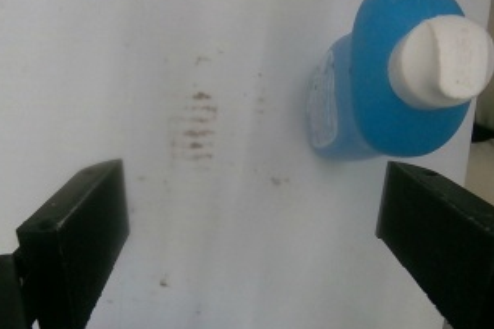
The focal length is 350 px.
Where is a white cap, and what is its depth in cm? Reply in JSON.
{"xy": [443, 62], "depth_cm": 11.6}
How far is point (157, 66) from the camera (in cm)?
32.4
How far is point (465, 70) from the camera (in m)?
0.115
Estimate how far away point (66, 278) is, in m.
0.072
